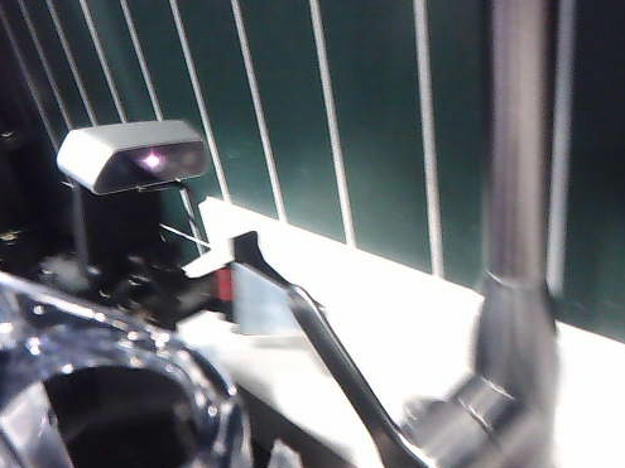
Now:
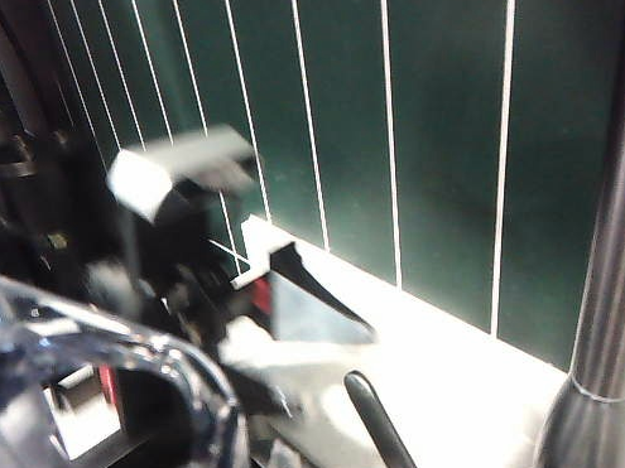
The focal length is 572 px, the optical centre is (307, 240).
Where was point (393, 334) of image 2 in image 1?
[349, 294]
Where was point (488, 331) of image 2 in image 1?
[431, 273]
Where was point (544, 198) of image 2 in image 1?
[466, 136]
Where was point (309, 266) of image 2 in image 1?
[267, 242]
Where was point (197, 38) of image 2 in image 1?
[145, 29]
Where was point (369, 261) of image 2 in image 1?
[321, 225]
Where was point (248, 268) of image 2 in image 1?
[211, 253]
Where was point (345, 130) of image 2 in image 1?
[288, 99]
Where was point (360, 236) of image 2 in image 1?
[311, 202]
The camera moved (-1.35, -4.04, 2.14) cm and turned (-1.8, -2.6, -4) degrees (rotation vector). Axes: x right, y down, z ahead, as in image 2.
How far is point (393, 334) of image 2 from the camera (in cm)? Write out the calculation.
Same point in image 1: (349, 294)
Lens distortion: small
With the camera's turn undone = (349, 294) rotated by (1.8, 2.6, 4) degrees = (372, 280)
Disparity in y = 280 - 334 = -54 px
Pixels from centre = 280 - 240 = 40 px
Depth = (focal length · move down - pixels from centre · move ahead) / disparity = (572 · (-4.04) - 40 · 2.14) / (-54) = (-2310.88 - 85.6) / (-54) = -2396.48 / (-54) = 44.4 cm
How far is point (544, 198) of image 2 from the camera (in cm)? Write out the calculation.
Same point in image 1: (466, 136)
Lens distortion: small
With the camera's turn undone = (466, 136) rotated by (1.8, 2.6, 4) degrees = (503, 128)
Disparity in y = 128 - 198 = -70 px
Pixels from centre = 128 - 240 = -112 px
Depth = (focal length · move down - pixels from centre · move ahead) / disparity = (572 · (-4.04) - (-112) · 2.14) / (-70) = (-2310.88 - (-239.68)) / (-70) = -2071.2 / (-70) = 29.6 cm
